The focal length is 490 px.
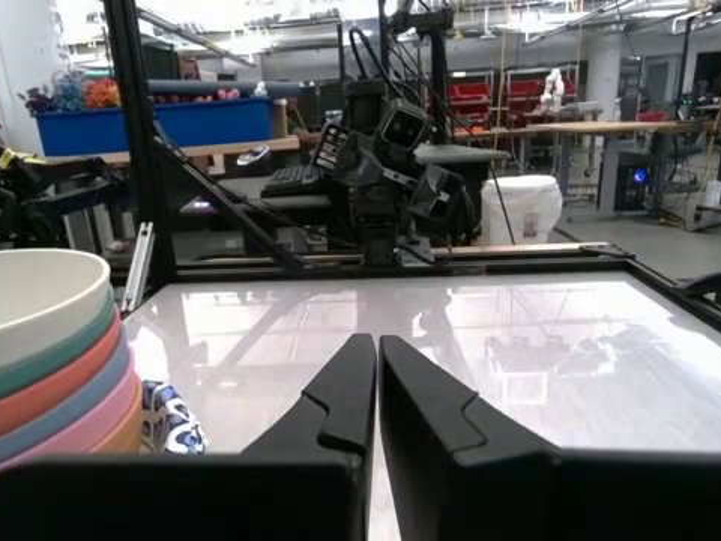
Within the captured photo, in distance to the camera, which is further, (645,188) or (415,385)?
(645,188)

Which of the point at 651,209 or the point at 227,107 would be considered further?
the point at 651,209

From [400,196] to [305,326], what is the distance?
0.682 ft

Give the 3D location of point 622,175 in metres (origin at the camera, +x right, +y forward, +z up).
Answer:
(2.432, 4.686, 0.889)

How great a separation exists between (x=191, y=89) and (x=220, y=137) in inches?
12.96

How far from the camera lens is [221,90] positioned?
2.763 m

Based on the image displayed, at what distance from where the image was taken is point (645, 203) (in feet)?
15.490

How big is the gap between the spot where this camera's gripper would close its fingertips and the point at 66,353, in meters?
0.185

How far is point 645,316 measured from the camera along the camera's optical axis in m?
0.607

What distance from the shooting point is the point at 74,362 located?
0.745 ft

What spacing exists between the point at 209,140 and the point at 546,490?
2.843m

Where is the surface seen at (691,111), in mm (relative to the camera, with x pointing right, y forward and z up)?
(2927, 4493, 1406)

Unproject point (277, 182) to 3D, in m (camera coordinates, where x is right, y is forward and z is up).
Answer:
(-0.238, 1.358, 0.247)

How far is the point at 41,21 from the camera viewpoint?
2.855m

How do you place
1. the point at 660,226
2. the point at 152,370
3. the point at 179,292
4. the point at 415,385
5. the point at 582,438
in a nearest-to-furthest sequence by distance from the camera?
the point at 415,385 → the point at 582,438 → the point at 152,370 → the point at 179,292 → the point at 660,226

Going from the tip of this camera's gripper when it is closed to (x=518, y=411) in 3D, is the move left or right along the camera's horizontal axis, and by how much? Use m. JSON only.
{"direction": "right", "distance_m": 0.136}

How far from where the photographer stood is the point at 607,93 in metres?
4.976

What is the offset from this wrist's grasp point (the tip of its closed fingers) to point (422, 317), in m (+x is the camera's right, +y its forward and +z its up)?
(0.075, 0.518, -0.042)

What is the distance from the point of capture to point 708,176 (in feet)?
14.218

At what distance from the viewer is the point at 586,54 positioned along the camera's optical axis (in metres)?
4.997

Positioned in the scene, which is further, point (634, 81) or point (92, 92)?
point (634, 81)

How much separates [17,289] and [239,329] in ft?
1.076

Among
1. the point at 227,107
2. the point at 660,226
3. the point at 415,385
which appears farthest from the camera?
the point at 660,226

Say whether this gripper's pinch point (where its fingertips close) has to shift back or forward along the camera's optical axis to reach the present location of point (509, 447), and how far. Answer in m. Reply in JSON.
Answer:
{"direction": "back", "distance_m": 0.049}

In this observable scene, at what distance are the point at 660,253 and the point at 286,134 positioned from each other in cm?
266.6

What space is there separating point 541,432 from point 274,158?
2.063 meters

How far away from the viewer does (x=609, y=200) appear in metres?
4.771
